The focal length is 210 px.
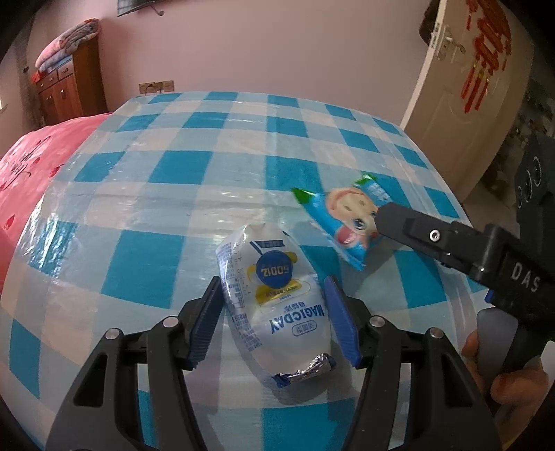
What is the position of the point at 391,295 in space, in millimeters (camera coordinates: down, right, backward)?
(52, 89, -139)

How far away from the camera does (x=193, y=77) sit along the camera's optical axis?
1126 millimetres

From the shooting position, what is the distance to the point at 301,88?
44.98 inches

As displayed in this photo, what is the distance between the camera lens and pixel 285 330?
0.301ft

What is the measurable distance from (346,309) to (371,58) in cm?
143.2

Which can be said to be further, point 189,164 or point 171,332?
point 189,164

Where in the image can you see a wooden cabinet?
[69,90]

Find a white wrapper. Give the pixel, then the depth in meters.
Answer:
(274, 305), 0.101 meters

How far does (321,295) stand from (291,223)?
0.071 m

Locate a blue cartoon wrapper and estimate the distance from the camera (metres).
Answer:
(343, 222), 0.137 metres

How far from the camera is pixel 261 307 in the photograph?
0.101m

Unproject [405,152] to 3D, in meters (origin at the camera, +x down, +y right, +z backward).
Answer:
(-0.131, 0.232, -0.308)

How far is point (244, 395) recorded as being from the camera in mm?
88

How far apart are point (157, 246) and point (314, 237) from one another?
11.8cm

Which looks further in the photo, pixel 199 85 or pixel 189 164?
pixel 199 85

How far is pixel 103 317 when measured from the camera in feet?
0.314

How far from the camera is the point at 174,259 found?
13.3 cm

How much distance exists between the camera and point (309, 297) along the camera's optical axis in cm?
10.4

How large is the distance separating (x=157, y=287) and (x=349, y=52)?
1.419 metres

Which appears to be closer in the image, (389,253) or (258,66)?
(389,253)

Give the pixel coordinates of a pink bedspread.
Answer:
(38,163)
